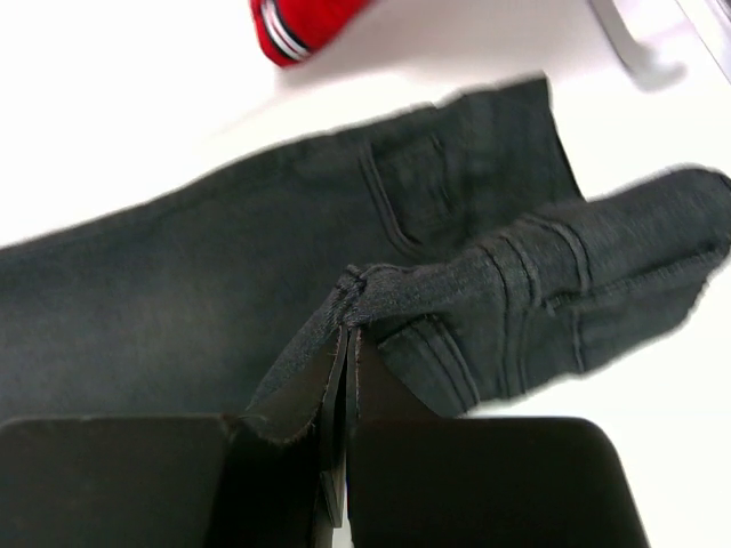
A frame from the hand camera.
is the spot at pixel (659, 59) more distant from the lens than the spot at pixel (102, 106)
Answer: No.
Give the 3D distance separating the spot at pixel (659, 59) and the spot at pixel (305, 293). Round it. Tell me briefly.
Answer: roughly 10 in
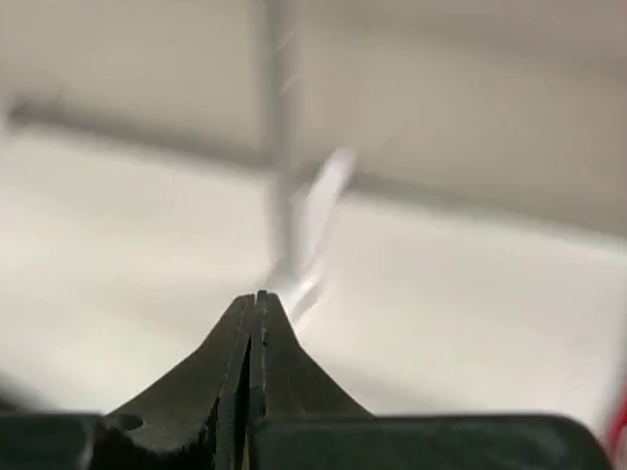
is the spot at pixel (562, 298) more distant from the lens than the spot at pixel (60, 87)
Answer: No.
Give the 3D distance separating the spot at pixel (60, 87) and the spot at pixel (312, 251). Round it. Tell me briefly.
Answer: roughly 17 in
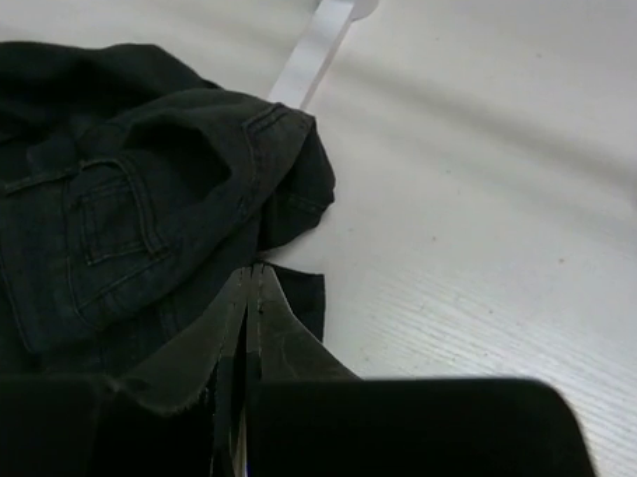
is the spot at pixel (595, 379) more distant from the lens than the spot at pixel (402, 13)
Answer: No.
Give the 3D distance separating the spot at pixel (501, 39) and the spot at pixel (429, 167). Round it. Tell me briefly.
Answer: roughly 6 in
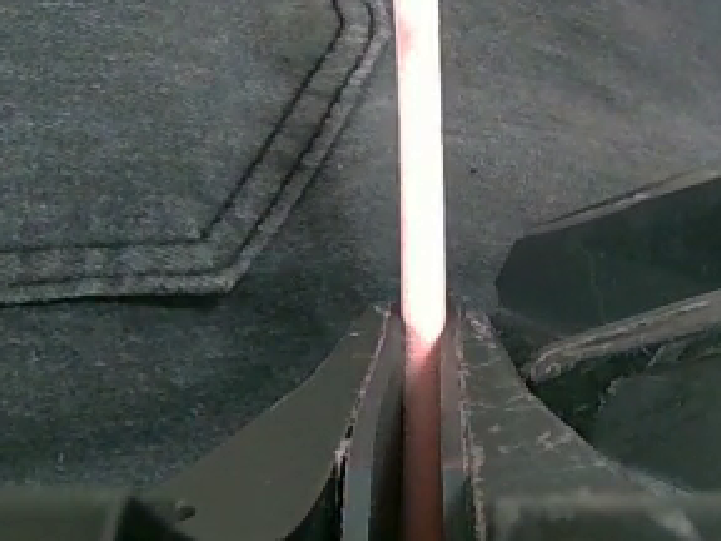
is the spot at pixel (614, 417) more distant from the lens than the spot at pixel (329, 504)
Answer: Yes.
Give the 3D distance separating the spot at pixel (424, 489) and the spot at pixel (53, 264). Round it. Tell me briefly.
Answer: roughly 4 in
